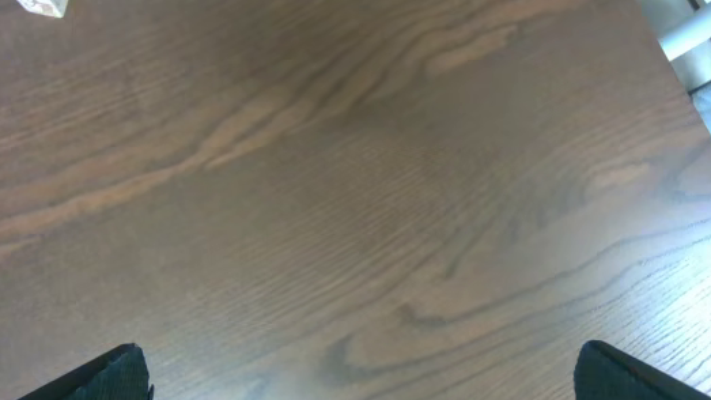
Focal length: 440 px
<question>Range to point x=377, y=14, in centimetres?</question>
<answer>I'd estimate 43.7 centimetres.</answer>
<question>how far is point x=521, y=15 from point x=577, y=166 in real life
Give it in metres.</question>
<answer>It comes to 0.169 metres.</answer>
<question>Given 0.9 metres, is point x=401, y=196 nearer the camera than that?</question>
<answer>yes</answer>
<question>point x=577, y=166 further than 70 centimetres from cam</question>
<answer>no</answer>
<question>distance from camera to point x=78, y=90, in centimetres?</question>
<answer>Looks like 37.1 centimetres.</answer>
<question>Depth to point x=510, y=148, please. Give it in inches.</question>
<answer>About 17.2 inches.</answer>
